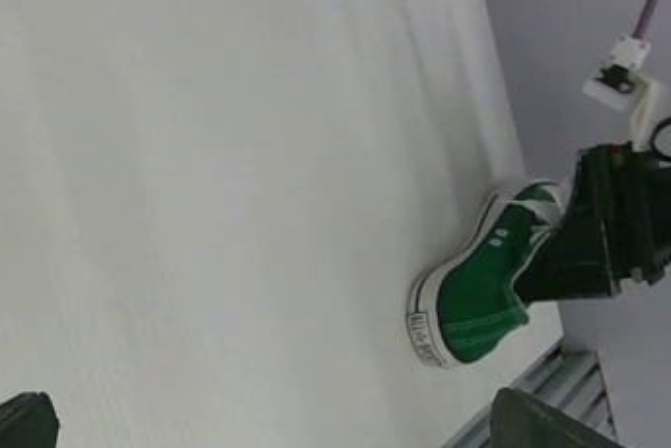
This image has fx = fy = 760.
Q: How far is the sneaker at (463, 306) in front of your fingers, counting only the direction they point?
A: 24.8 cm
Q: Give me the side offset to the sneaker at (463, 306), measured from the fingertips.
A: 12.9 cm to the right
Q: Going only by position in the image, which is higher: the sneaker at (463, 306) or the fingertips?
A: the sneaker at (463, 306)
